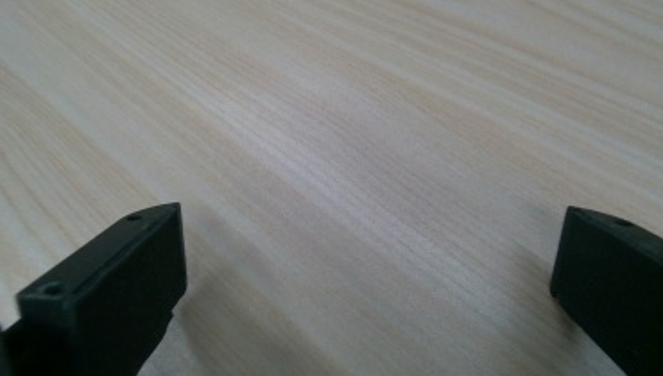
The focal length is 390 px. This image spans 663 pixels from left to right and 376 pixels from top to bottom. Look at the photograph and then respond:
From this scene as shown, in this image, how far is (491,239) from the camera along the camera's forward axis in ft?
0.344

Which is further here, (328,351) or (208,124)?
(208,124)

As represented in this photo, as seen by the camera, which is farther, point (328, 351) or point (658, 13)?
point (658, 13)

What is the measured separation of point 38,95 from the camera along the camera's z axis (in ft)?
0.448

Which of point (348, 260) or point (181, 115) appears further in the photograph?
point (181, 115)

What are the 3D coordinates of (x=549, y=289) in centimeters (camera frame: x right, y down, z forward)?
(5.5, 2.6, 9.9)

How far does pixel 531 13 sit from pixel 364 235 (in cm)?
11.0

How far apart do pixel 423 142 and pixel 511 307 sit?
5.2 centimetres

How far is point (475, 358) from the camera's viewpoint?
91 millimetres

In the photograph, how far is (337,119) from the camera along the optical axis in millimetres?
126

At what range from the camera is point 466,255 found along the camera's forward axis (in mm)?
103

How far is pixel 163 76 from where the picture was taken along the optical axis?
13.8 cm

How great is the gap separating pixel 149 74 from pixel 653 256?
149 millimetres

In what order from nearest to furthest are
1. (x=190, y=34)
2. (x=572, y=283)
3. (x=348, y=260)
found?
(x=572, y=283)
(x=348, y=260)
(x=190, y=34)

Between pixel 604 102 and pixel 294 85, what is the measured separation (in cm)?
10.1

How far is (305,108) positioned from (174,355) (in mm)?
81

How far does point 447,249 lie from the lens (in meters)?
0.104

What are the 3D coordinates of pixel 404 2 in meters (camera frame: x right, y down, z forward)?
(0.028, -0.073, 0.152)

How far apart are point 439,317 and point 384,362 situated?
17mm

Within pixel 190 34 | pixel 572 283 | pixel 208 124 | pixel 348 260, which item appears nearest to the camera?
pixel 572 283

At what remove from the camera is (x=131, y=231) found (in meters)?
0.070

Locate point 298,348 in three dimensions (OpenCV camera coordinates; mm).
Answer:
(-8, 39, 94)

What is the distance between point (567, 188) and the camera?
11.1 centimetres
